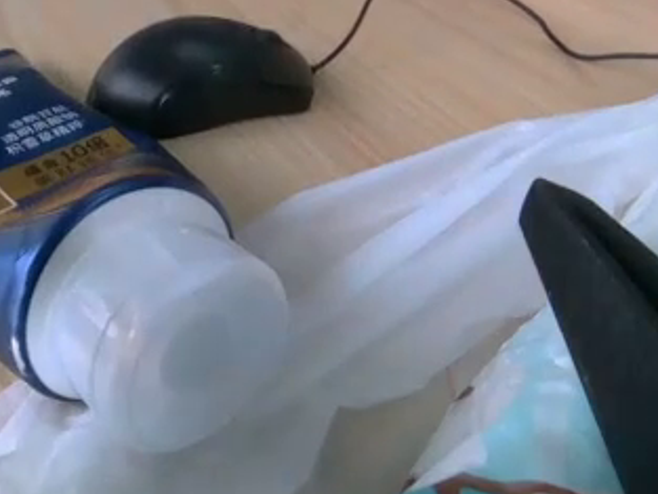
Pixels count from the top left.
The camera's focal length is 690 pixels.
Distance (the surface at (324, 446), the surface at (379, 373)) ... 2.5 cm
the surface at (247, 78) range from camera ... 27.2 cm
the surface at (244, 160) distance to camera ... 26.1 cm
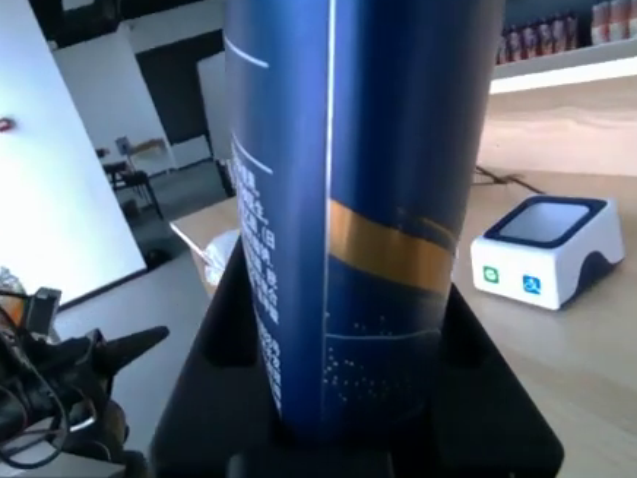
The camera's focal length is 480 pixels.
Distance (the surface at (19, 129), the surface at (626, 117)) ... 359.7 cm
the surface at (626, 117) range from camera ... 62.3 cm
the surface at (387, 415) distance to camera ... 6.9 cm
